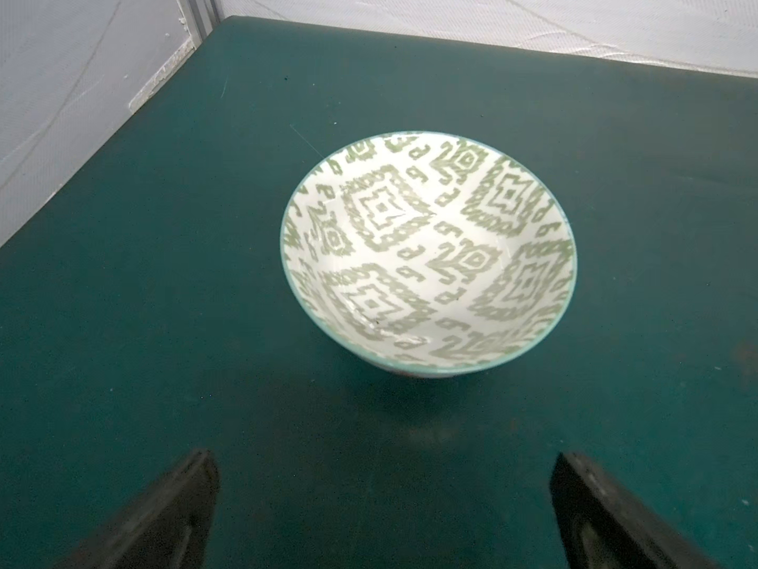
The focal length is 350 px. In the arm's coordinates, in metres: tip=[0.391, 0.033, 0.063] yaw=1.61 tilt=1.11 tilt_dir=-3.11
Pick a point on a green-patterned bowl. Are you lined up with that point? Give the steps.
Green-patterned bowl: at (427, 255)
Spot straight below the gripper: (384, 499)
Gap right in the image ≈ 0.022 m
Gap up in the image ≈ 0.103 m
Image right, in the arm's axes = (cos(yaw), sin(yaw)) = (cos(1.61), sin(1.61)) = (-0.039, 0.999)
Image up, in the arm's axes = (-sin(yaw), cos(yaw)) = (-0.999, -0.039)
Move = gap right × image right + gap up × image up = 0.022 × (-0.039, 0.999) + 0.103 × (-0.999, -0.039) = (-0.104, 0.018) m
New position = tip + move = (0.391, 0.033) + (-0.104, 0.018) = (0.287, 0.051) m
Length of the move = √((-0.104)² + 0.018²) = 0.106 m
Lined up (within 0.02 m)? 0.106 ≥ 0.02, so no
